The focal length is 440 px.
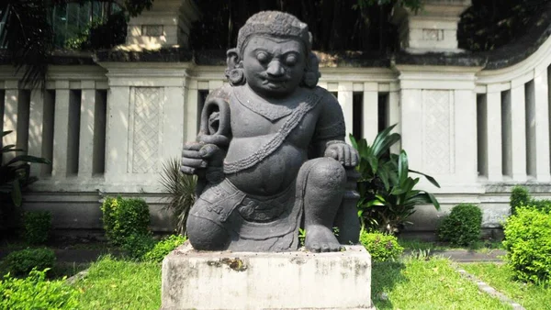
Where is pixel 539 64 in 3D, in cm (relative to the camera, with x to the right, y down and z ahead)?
(508, -174, 838)

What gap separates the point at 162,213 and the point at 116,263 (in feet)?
7.11

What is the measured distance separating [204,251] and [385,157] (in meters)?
5.36

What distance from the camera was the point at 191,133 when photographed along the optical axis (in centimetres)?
820

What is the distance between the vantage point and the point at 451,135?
789 cm

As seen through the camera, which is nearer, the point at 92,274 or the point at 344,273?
the point at 344,273

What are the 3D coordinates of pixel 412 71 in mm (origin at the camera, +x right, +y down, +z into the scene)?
(2485, -1521, 7883)

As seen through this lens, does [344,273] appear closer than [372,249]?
Yes

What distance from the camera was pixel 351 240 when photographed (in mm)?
3662

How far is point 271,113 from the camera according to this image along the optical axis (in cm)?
343

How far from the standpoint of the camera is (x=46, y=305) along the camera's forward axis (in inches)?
99.0

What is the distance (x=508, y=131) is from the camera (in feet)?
27.7

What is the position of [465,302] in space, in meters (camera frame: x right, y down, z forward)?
(1.82, 1.42, 4.19)

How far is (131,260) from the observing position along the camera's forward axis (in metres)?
6.22

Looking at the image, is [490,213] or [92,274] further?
[490,213]

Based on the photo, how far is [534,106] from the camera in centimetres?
833

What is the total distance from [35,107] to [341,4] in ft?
21.3

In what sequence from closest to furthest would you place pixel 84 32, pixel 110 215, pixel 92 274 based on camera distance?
pixel 92 274 < pixel 110 215 < pixel 84 32

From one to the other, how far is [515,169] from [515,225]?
11.7 feet

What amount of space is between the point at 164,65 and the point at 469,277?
594 cm

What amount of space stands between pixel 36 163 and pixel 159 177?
2564 millimetres

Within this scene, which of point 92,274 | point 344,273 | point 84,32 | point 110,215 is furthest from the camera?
point 84,32

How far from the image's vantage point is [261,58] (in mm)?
3396
